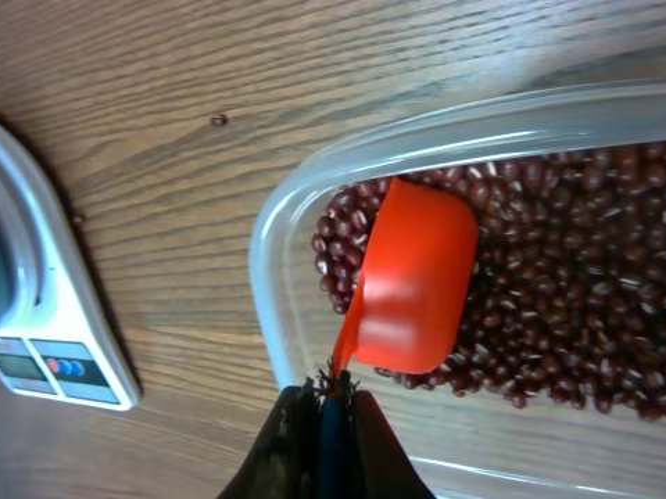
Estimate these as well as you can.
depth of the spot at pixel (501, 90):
16.0 cm.
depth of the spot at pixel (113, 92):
23.9 cm.
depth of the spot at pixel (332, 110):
19.0 cm.
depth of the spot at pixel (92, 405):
33.6 cm.
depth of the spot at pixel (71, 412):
38.4 cm.
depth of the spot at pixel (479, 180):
14.0 cm.
